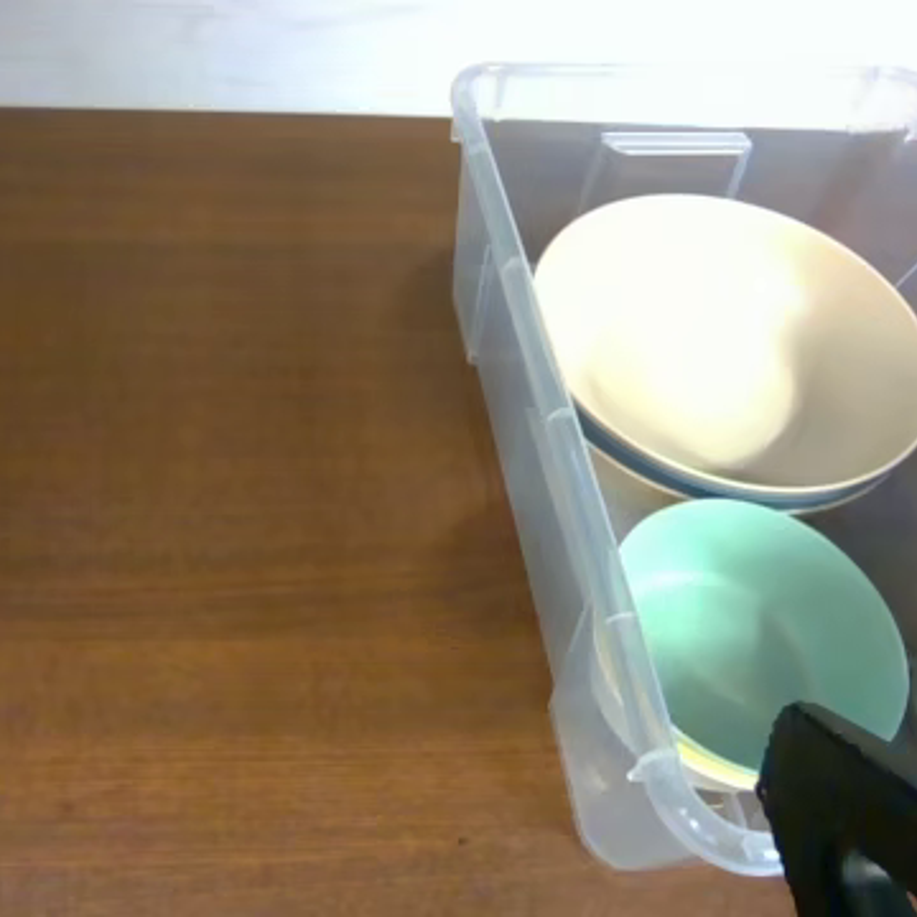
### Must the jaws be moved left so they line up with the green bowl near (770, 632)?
no

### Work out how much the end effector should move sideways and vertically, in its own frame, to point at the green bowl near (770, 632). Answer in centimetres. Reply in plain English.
In the end effector's frame, pointing the fingers straight at the green bowl near (770, 632) calls for a shift of 17.7 cm right and 16.0 cm down.

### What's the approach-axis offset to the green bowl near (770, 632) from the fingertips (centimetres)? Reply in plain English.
Measured along the approach axis, the fingertips are short of the green bowl near (770, 632) by 22.9 cm.

